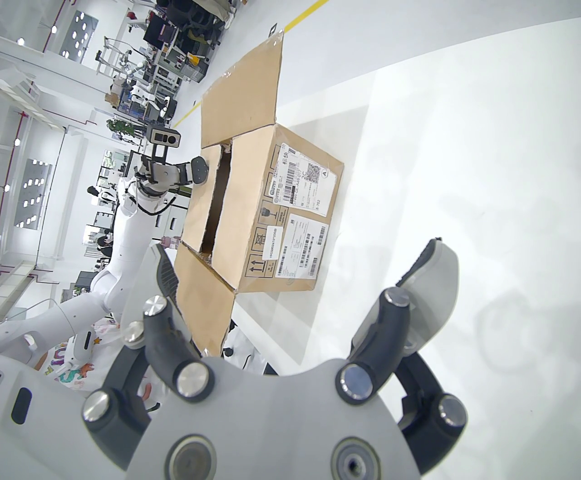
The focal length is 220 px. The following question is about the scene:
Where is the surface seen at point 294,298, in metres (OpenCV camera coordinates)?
(0.025, 0.137, 0.430)

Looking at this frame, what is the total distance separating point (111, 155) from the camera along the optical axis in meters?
5.473

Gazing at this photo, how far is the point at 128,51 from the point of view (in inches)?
188.18

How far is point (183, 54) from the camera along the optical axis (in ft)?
12.893

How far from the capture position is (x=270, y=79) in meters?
0.284

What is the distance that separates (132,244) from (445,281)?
26.24 inches

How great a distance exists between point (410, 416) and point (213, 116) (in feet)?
1.697

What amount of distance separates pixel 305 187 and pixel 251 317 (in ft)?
1.178

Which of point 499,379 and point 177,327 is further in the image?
point 499,379

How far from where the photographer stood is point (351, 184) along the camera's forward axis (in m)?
0.367

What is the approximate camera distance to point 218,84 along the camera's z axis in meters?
0.421

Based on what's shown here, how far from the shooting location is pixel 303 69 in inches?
64.42

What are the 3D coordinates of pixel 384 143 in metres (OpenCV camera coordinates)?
(0.159, -0.132, 0.329)

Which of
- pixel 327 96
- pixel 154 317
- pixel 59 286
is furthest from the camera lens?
pixel 59 286

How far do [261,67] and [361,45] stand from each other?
1.373 metres

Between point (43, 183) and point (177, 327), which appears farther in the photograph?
point (43, 183)

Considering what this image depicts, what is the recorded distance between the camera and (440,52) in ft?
0.900
